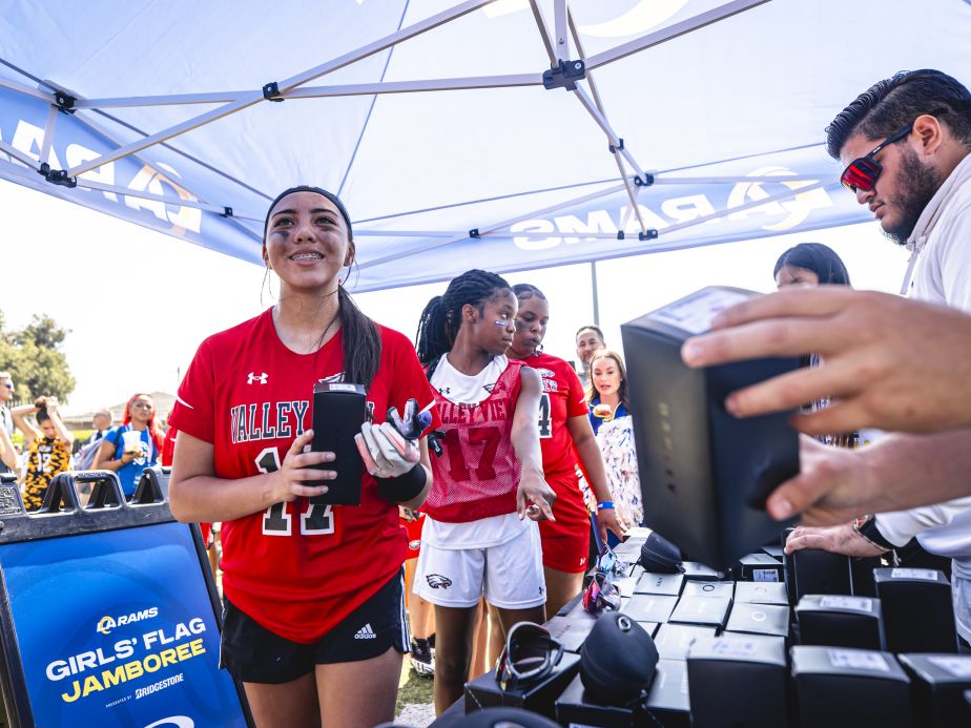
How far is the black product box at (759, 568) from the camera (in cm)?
177.2
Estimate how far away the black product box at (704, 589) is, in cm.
154.0
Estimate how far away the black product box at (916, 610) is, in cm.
98.8
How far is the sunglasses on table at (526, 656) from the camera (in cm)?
106.5
